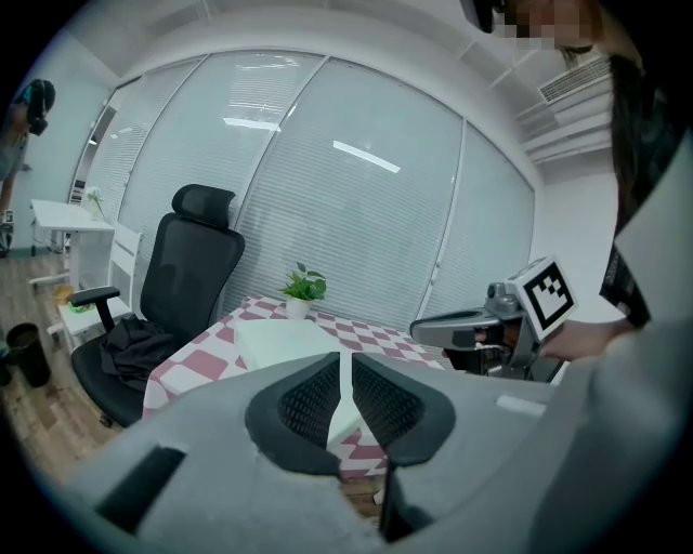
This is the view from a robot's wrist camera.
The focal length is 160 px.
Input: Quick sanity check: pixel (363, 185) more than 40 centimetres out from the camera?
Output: yes
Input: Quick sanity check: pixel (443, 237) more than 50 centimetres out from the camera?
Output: yes
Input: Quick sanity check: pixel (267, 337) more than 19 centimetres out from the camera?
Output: yes
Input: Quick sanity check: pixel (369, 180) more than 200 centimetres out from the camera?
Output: no
